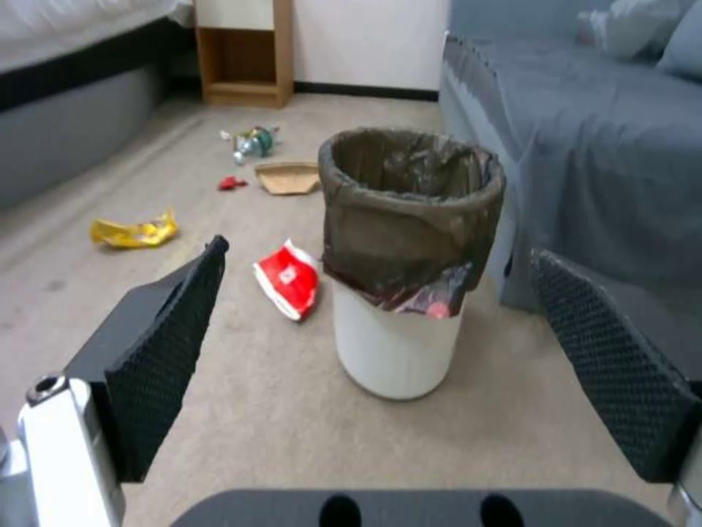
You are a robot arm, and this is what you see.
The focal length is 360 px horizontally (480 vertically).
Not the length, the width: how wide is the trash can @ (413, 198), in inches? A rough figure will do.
8 inches
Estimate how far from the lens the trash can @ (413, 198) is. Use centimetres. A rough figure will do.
39 centimetres
